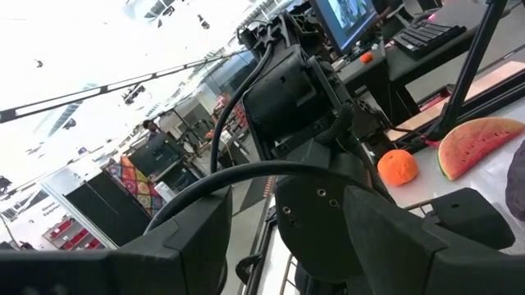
Q1. Still short of the watermelon slice after the jaws advance 0.2 m straight ahead?
A1. Yep.

Q2. L/R offset to the watermelon slice from the tips?
A2. Right by 0.32 m.

